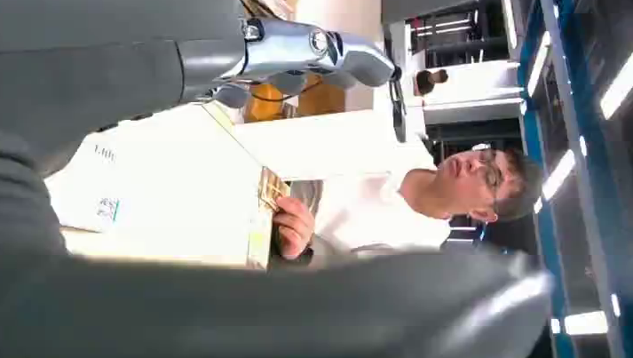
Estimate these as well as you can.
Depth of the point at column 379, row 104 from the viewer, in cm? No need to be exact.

57 centimeters, roughly.

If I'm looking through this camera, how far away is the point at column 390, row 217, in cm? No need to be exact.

93 centimeters, roughly.

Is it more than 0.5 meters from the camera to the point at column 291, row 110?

yes

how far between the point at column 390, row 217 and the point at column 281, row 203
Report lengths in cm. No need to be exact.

29 centimeters

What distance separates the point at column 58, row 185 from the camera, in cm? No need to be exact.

Approximately 31 centimeters.

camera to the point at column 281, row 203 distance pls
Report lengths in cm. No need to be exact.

Roughly 79 centimeters from the viewpoint.

